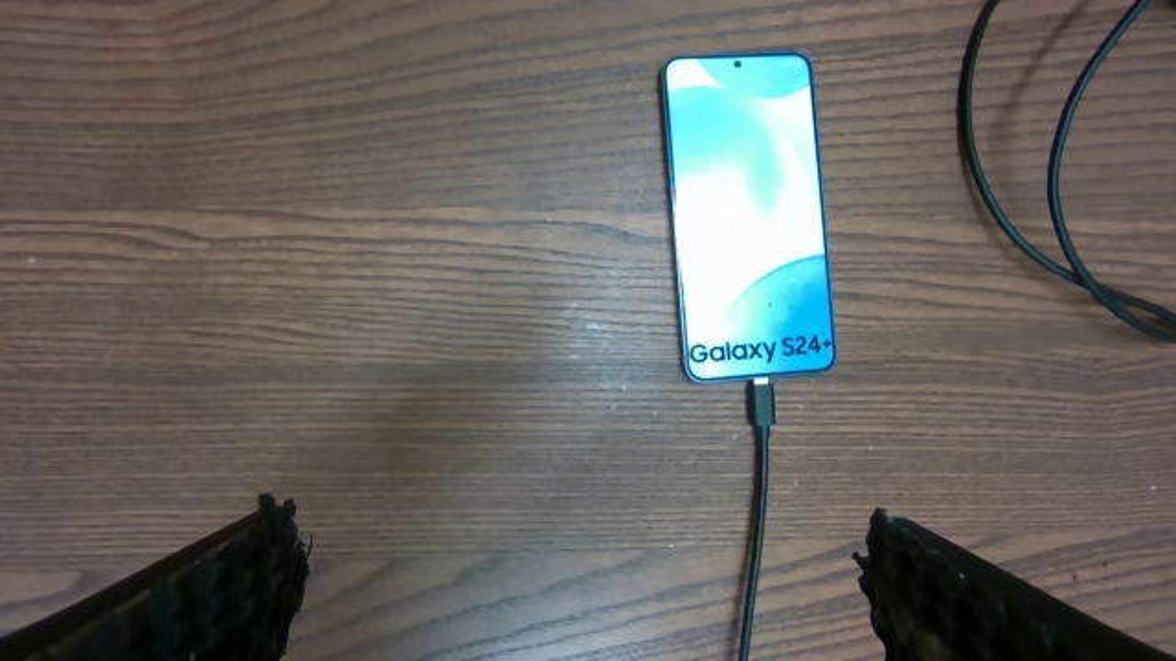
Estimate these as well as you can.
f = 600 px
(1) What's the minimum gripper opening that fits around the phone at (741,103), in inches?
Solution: About 2.9 inches
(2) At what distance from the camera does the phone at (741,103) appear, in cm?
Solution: About 29.0 centimeters
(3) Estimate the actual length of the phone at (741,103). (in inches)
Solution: About 6.2 inches
